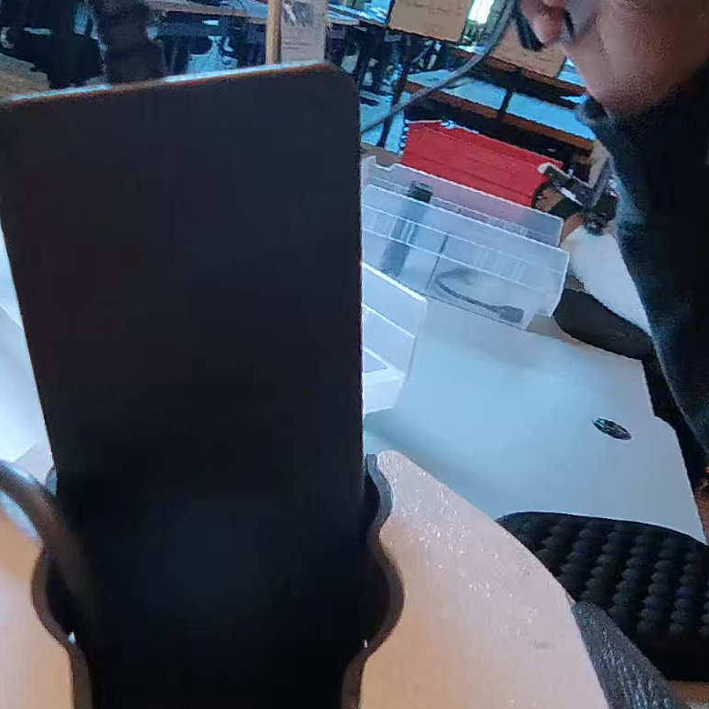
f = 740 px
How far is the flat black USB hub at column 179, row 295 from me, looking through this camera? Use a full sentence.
The range from the camera to the flat black USB hub at column 179, row 295 is 93 mm.

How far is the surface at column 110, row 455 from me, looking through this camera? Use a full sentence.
The range from the camera to the surface at column 110, row 455 is 97 mm.

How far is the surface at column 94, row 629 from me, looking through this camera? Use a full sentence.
The range from the camera to the surface at column 94, row 629 is 94 mm.

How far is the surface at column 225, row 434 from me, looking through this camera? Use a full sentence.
The range from the camera to the surface at column 225, row 434 is 98 mm.

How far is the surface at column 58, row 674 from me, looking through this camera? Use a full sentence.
The range from the camera to the surface at column 58, row 674 is 70 mm.

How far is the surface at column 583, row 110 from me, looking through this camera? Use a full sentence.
The range from the camera to the surface at column 583, row 110 is 444 mm.

